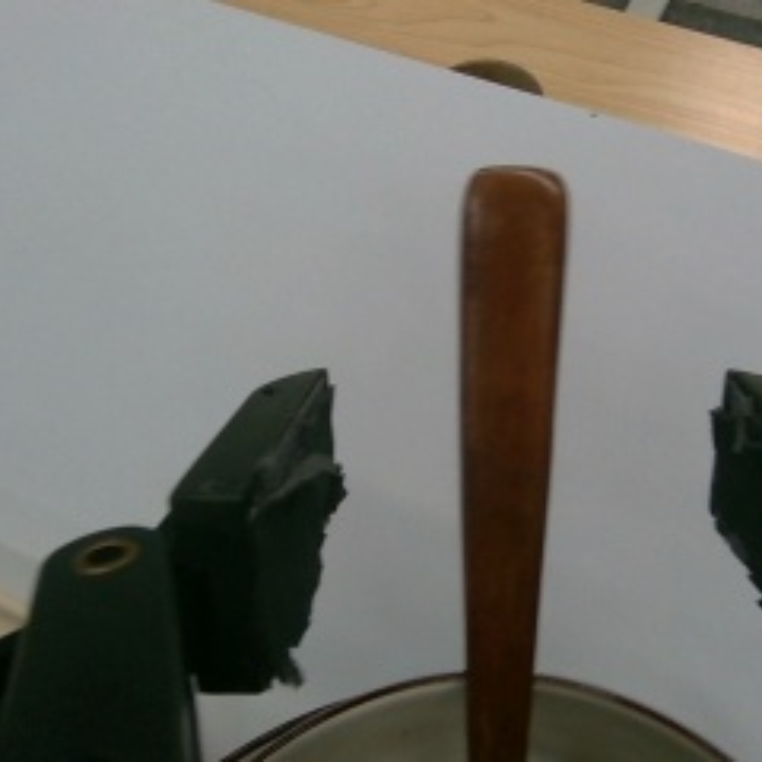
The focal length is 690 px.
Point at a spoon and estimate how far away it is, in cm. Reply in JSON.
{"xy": [515, 195], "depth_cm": 9.6}
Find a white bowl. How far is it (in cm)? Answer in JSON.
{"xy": [398, 722], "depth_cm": 10.8}
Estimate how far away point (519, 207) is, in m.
0.096
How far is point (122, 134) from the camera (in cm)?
26.5
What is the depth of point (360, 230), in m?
0.244
